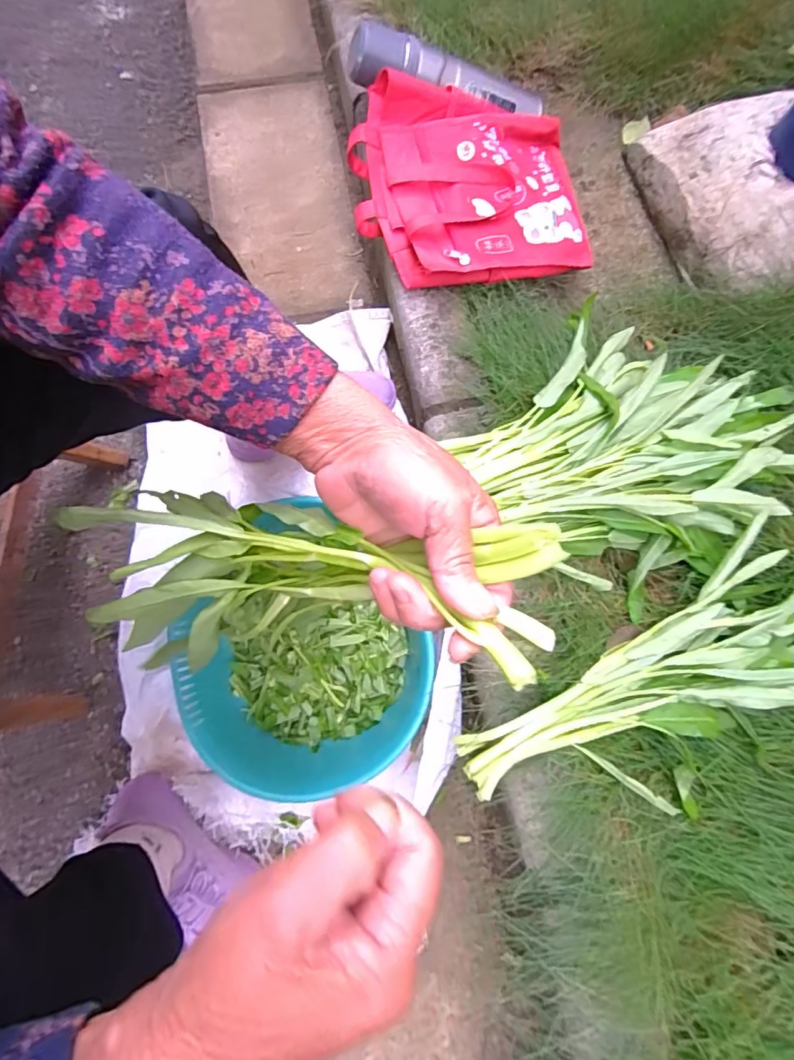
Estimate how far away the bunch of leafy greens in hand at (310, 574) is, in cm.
28.1
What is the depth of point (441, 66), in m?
0.660
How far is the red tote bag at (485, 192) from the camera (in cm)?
65.7
